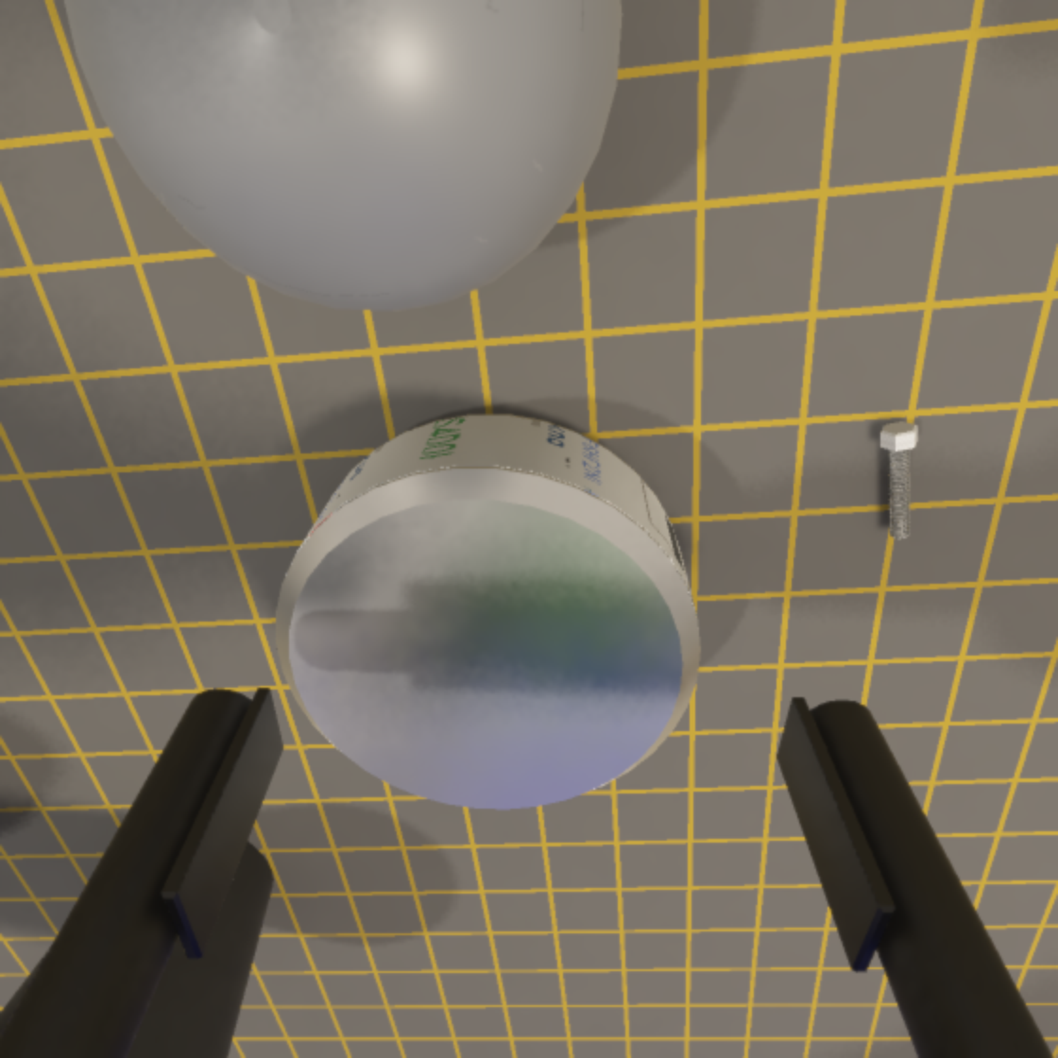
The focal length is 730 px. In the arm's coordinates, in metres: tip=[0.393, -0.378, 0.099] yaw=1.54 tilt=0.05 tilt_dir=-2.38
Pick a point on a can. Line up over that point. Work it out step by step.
Can: at (492, 614)
Where the gripper would land: (534, 654)
Offset right in the picture ~ -0.007 m
Offset up in the picture ~ 0.009 m
Picture right, in the arm's axes = (cos(yaw), sin(yaw)) = (cos(1.54), sin(1.54)) = (0.031, 1.000)
Picture up, in the arm's axes = (-sin(yaw), cos(yaw)) = (-1.000, 0.031)
Move = offset right * picture right + offset up * picture up = -0.007 * (0.031, 1.000) + 0.009 * (-1.000, 0.031) = (-0.009, -0.007) m
New position = tip + move = (0.393, -0.378) + (-0.009, -0.007) = (0.384, -0.385) m
Length of the move = sqrt((-0.009)**2 + (-0.007)**2) = 0.011 m
Lined up to begin with (within 0.02 m)? 0.011 < 0.02, so yes
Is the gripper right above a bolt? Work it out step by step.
Bolt: at (900, 473)
Where the gripper would land: (534, 654)
Offset right in the picture ~ 0.074 m
Offset up in the picture ~ 0.027 m
Picture right, in the arm's axes = (cos(yaw), sin(yaw)) = (cos(1.54), sin(1.54)) = (0.031, 1.000)
Picture up, in the arm's axes = (-sin(yaw), cos(yaw)) = (-1.000, 0.031)
Move = offset right * picture right + offset up * picture up = 0.074 * (0.031, 1.000) + 0.027 * (-1.000, 0.031) = (-0.025, 0.075) m
New position = tip + move = (0.393, -0.378) + (-0.025, 0.075) = (0.368, -0.303) m
Length of the move = sqrt((-0.025)**2 + 0.075**2) = 0.079 m
Lined up (within 0.02 m)? 0.079 >= 0.02, so no
